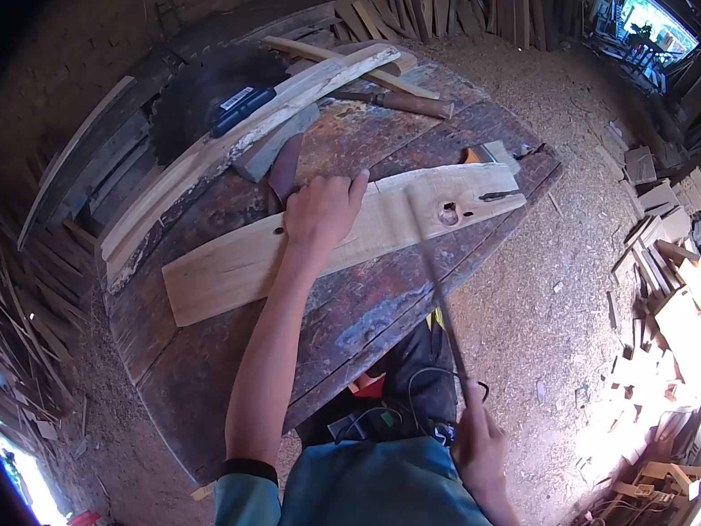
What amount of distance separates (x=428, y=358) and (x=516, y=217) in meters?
0.29

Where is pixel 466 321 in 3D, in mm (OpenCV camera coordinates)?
(445, 225, 987)

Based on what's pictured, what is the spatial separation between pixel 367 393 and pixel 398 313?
0.973 feet

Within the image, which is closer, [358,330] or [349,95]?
[358,330]

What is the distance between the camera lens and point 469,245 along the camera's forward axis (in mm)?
328

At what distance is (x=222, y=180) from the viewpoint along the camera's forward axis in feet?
1.26

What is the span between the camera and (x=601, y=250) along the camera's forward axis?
1.03m

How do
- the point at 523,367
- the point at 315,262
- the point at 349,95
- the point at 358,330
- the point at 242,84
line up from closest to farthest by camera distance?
the point at 315,262
the point at 358,330
the point at 242,84
the point at 349,95
the point at 523,367

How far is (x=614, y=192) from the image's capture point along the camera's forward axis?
1118 mm

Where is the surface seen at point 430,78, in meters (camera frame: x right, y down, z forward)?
(0.145, -0.365, 0.439)

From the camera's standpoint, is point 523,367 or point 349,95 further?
point 523,367

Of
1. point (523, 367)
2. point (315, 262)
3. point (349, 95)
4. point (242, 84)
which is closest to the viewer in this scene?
point (315, 262)

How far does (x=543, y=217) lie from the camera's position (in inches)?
42.34

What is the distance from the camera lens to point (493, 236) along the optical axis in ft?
1.08

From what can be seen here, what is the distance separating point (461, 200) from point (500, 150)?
13.8 centimetres

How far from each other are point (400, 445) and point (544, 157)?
52.2 cm

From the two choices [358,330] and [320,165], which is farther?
[320,165]

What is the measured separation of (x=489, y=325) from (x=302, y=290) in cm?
95.0

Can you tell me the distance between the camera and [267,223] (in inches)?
12.47

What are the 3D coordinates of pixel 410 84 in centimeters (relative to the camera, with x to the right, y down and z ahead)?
(10.0, -33.2, 42.8)

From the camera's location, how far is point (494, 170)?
0.33 metres

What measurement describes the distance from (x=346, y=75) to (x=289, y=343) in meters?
0.39

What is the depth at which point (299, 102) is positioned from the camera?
0.35 meters
